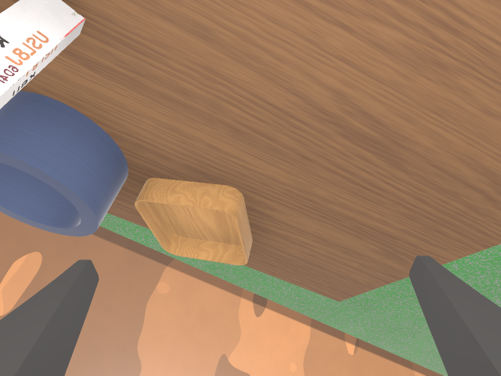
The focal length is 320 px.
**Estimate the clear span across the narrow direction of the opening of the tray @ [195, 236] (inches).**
About 3 inches.

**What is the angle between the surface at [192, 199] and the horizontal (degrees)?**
About 90 degrees.

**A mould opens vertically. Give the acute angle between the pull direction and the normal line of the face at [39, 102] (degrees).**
About 90 degrees.

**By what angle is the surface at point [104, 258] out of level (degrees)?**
About 90 degrees.

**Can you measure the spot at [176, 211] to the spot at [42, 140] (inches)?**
About 5 inches.

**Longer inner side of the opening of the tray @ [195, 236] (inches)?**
About 3 inches.

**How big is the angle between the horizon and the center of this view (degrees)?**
About 36 degrees.

